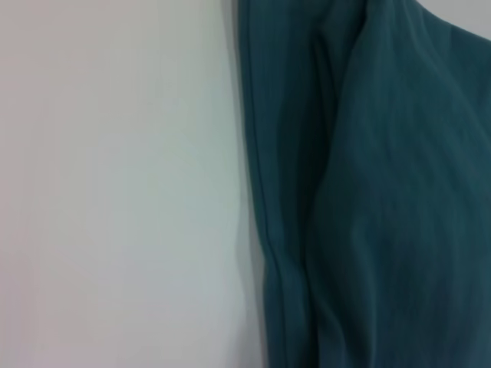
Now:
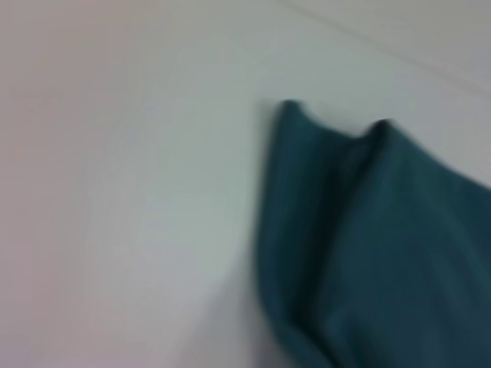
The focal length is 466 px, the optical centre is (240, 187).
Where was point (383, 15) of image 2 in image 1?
out of view
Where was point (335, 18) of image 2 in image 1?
out of view
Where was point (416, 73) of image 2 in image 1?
out of view
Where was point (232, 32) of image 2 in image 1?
out of view
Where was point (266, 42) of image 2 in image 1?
out of view
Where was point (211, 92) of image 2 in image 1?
out of view
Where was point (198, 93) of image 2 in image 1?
out of view
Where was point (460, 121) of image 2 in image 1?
out of view
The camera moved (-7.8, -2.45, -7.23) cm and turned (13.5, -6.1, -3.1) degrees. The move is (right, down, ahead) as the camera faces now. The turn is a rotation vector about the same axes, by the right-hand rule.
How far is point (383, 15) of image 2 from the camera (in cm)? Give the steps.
In image 1: out of view, so can't triangulate
Depth by eye ≈ 40.8 cm
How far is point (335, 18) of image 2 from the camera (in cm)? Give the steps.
In image 1: out of view, so can't triangulate
Depth by eye ≈ 37.8 cm
